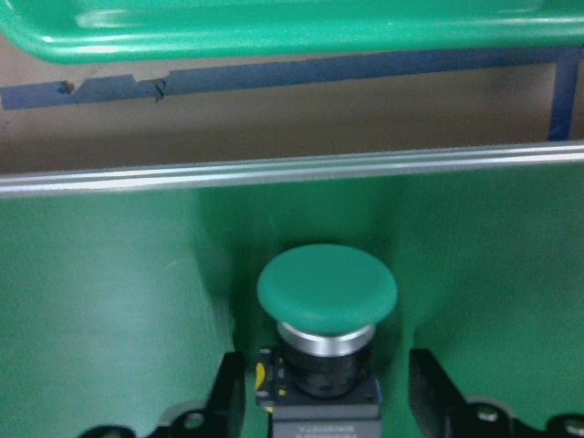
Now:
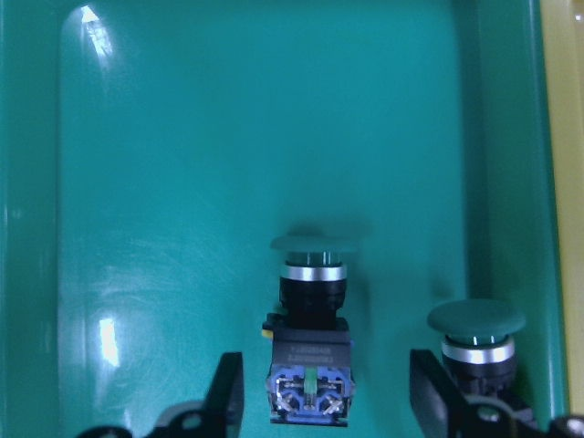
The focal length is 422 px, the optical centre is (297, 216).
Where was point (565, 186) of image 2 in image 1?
out of view
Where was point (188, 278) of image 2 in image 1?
out of view
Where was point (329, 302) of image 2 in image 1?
moved
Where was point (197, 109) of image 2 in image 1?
out of view
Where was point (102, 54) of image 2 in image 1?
out of view
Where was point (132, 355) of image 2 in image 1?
out of view
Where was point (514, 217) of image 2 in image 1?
out of view
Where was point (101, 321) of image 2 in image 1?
out of view
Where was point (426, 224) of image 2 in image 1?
out of view
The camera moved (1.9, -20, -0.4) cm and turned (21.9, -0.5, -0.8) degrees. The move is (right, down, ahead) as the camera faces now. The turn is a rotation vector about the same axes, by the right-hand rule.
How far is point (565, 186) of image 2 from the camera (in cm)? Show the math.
Match in image 1: out of view, so can't triangulate
Depth by eye ≈ 18.0 cm
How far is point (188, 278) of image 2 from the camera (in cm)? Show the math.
Match in image 1: out of view, so can't triangulate
Depth by eye ≈ 20.5 cm
